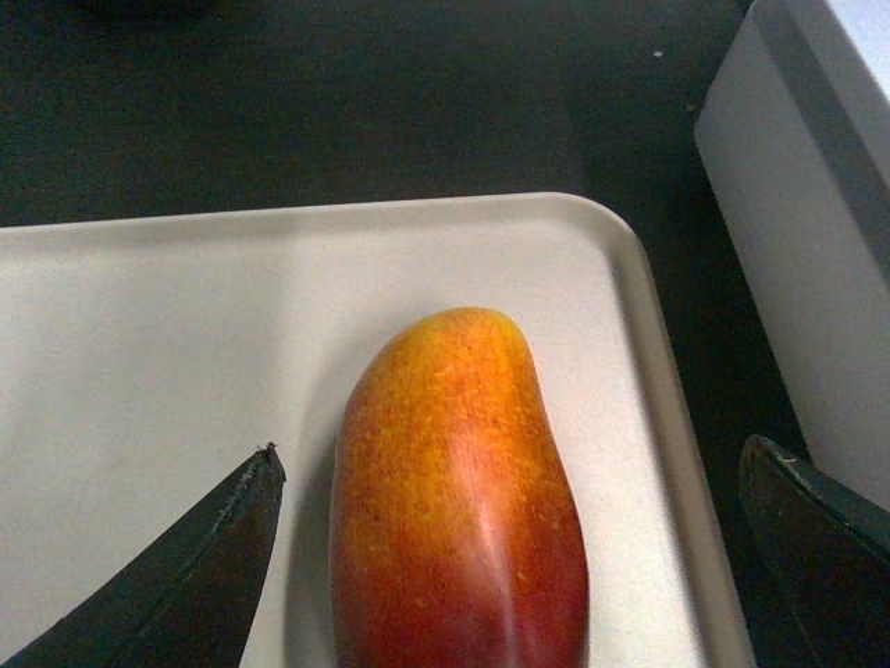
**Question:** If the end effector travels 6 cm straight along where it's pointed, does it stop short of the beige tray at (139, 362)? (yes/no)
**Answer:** Yes

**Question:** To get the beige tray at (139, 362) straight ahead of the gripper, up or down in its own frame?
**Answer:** Down

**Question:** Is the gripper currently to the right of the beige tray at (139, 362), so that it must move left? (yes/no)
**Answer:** Yes

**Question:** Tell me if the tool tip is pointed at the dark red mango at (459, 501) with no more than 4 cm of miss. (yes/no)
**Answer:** Yes

